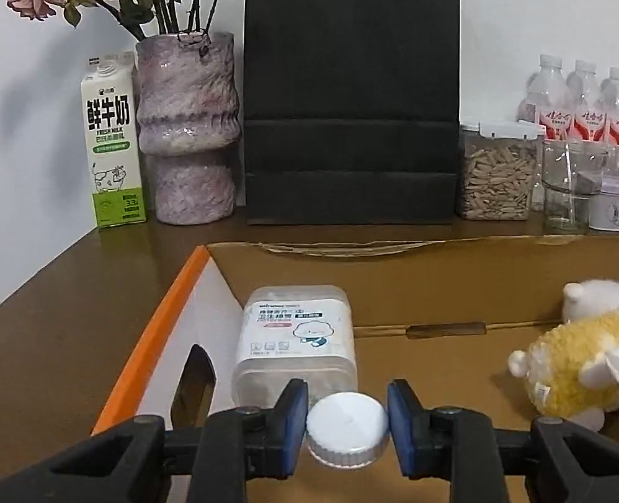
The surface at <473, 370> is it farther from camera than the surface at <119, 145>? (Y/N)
N
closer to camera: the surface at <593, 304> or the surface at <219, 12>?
the surface at <593, 304>
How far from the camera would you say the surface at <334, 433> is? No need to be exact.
12 centimeters
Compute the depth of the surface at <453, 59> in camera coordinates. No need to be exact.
48 centimeters
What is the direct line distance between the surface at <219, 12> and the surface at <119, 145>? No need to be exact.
23 centimeters
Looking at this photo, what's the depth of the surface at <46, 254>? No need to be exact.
73 centimeters
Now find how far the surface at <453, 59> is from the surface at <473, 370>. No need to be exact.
37 centimeters
